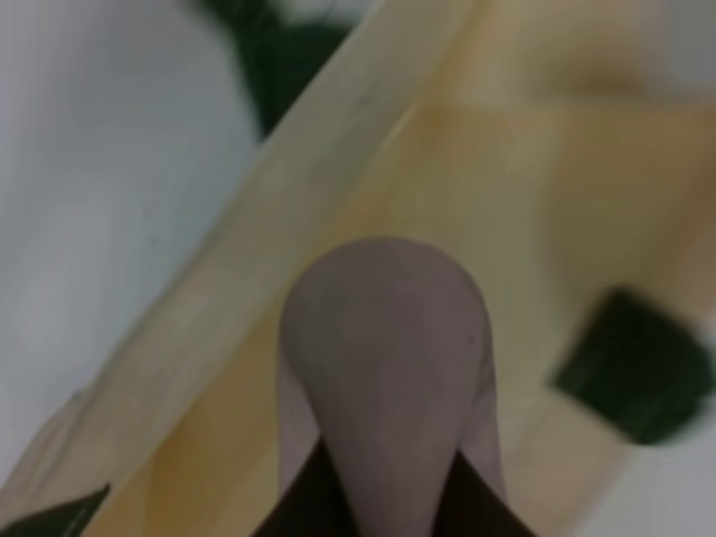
Operator: which is deeper the point at [149, 34] or the point at [613, 116]
Robot: The point at [149, 34].
Operator: Next: depth of the point at [76, 349] minus depth of the point at [620, 424].
Robot: That's about 0.073 m.
Operator: If you measured straight from the point at [620, 424] to the point at [76, 349] with a ruler, what would you get?
Robot: About 0.250 m.
Operator: Is the point at [656, 422] at a shallower depth than the point at [175, 166]?
Robot: yes
Operator: Distance from the point at [175, 166] to the point at [656, 422]?
Robot: approx 0.238 m
